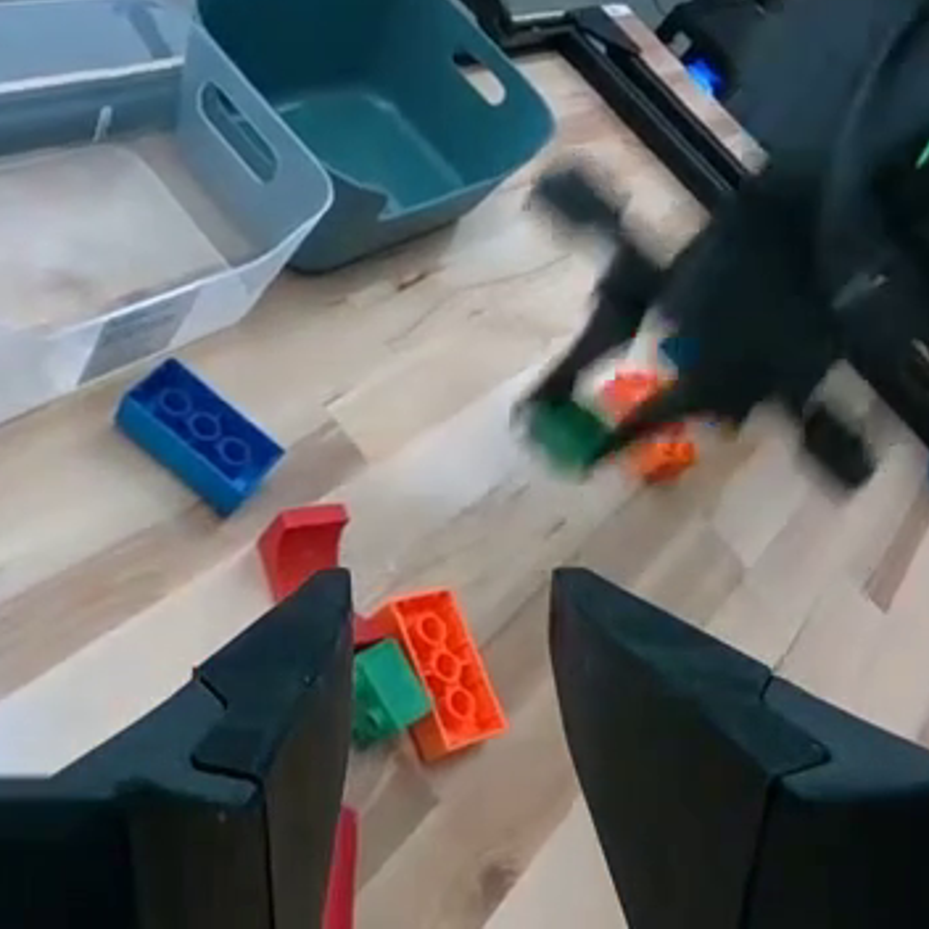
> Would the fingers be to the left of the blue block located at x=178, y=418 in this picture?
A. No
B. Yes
A. No
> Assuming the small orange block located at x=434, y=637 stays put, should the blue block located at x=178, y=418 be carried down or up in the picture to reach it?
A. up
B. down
B. down
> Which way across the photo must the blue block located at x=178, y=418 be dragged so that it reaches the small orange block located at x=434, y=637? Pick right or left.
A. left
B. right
B. right
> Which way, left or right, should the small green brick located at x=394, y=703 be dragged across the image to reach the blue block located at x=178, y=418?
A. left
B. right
A. left
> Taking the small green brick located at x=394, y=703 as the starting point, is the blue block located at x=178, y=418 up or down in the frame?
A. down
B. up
B. up
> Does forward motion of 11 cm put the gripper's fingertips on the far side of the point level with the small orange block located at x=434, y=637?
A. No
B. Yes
A. No
